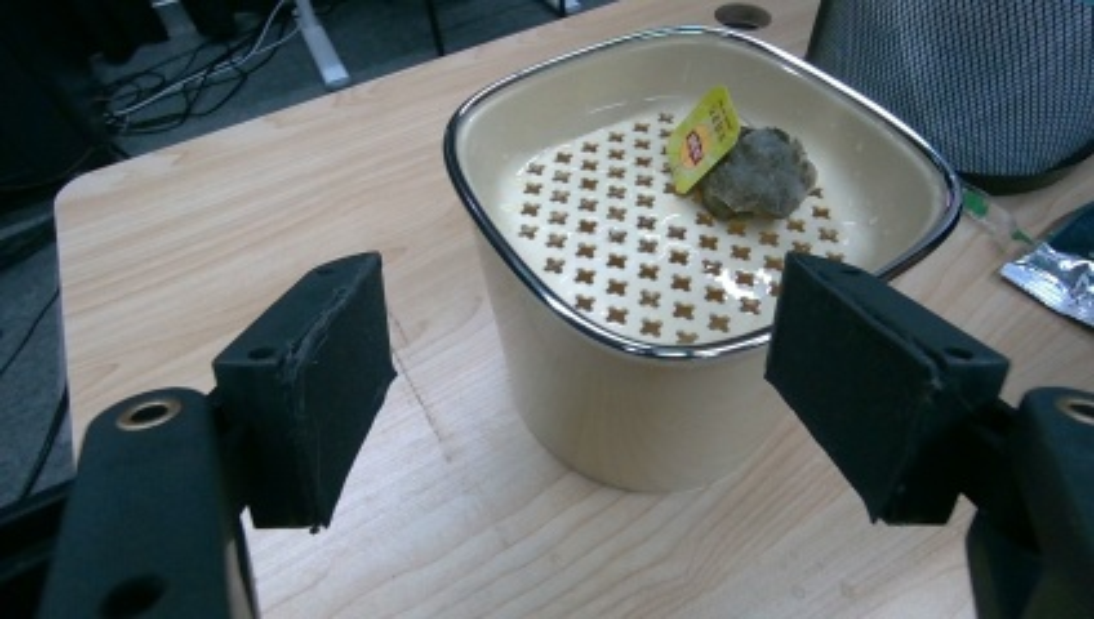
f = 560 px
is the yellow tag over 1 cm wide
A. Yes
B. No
A
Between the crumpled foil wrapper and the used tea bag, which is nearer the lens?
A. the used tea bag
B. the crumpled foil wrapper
A
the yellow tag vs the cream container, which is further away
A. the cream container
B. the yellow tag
B
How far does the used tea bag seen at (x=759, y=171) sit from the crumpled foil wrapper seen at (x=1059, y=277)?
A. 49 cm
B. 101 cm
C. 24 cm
C
